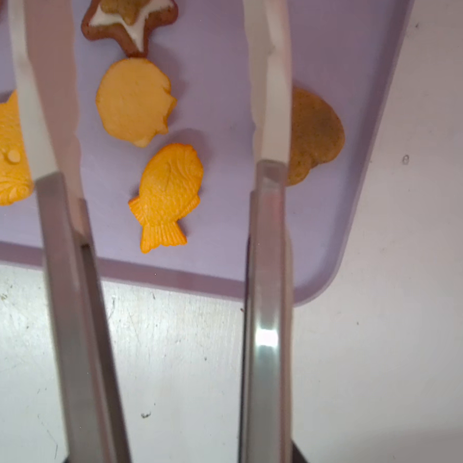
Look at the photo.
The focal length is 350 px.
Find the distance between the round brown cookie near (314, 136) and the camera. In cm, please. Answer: The camera is 21.0 cm from the round brown cookie near (314, 136).
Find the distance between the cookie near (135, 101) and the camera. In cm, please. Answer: The camera is 19.6 cm from the cookie near (135, 101).
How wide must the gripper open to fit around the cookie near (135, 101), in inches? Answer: Something like 1.6 in.
